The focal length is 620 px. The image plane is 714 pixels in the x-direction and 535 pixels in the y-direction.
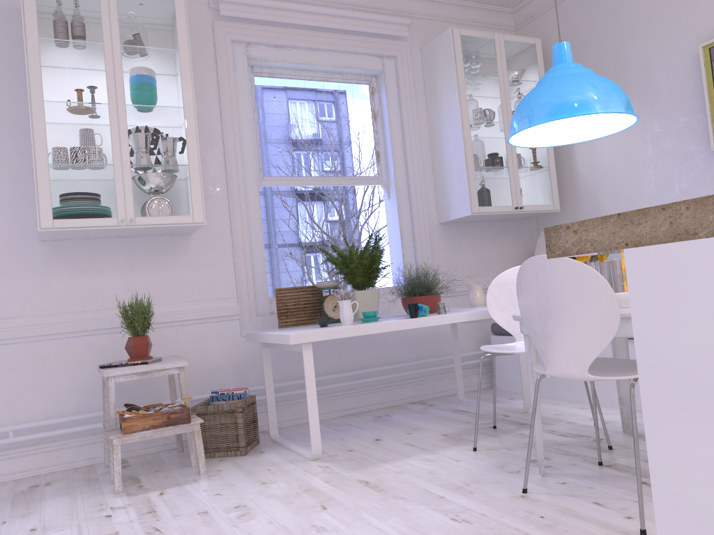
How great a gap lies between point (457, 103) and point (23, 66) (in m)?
2.67

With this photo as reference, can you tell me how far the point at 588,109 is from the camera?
253 centimetres

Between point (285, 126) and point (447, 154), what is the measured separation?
1154 millimetres

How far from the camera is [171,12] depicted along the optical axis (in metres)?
3.40

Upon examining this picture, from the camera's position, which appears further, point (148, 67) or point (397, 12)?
point (397, 12)

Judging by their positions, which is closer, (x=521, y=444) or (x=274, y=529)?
(x=274, y=529)

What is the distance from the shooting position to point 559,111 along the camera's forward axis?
8.42 ft

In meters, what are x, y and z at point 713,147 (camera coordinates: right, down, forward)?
(2.05, -0.69, 3.56)

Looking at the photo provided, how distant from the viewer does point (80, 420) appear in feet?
11.1

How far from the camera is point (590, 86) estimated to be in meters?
2.57

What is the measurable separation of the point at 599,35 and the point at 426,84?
4.05ft

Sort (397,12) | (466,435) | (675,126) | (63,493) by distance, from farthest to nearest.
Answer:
(397,12), (675,126), (466,435), (63,493)

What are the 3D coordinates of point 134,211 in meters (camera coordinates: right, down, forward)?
(-1.16, -0.29, 3.23)

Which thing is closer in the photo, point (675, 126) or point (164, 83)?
point (164, 83)

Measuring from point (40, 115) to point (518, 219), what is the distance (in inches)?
134

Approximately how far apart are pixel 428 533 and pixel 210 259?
232 cm

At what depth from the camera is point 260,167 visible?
412 cm

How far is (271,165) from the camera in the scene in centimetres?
417

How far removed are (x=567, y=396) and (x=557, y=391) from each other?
0.08m

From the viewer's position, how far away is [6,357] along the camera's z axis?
3260 millimetres

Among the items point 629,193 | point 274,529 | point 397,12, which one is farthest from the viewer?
point 397,12

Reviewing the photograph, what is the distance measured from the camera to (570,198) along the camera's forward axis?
4643 mm

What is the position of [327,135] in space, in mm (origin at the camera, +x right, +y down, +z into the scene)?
(-209, -934, 4369)
